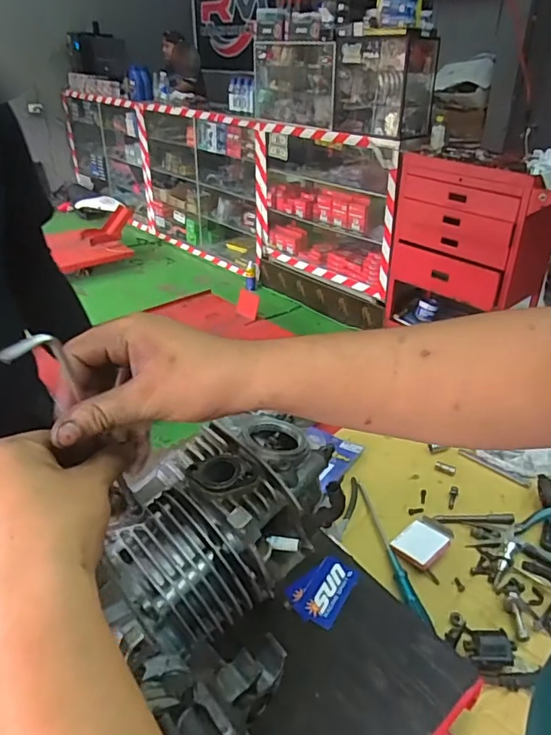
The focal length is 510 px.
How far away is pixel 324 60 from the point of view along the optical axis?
7.931ft

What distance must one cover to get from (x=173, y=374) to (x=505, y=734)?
57.9 centimetres

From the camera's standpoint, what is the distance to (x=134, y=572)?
39.2cm

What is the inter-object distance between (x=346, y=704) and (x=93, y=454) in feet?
1.095

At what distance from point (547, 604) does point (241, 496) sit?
1.905 feet

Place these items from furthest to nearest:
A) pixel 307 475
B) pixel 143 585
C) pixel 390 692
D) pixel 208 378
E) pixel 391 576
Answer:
1. pixel 391 576
2. pixel 390 692
3. pixel 307 475
4. pixel 143 585
5. pixel 208 378

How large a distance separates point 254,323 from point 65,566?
7.898 ft

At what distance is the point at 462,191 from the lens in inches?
82.09

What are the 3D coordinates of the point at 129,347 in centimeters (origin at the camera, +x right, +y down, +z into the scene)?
(-9.3, -1.4, 33.3)

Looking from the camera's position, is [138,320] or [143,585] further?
[143,585]

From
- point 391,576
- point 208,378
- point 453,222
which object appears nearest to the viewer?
point 208,378

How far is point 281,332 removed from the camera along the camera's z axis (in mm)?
2604

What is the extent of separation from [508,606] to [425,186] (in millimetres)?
1892

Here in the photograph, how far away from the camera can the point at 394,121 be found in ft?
7.512

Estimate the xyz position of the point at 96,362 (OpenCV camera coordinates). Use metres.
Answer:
(-0.117, -0.005, 0.342)

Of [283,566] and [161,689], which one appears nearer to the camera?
[161,689]

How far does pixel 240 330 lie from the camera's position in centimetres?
265.0

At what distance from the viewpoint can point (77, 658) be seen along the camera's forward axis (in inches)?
8.46

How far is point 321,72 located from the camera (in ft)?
8.143

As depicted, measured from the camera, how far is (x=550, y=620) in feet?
2.360

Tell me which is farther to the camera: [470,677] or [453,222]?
[453,222]

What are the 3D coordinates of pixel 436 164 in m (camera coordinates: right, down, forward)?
(0.704, -0.890, 2.132)

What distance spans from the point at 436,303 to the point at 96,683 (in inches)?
103.57
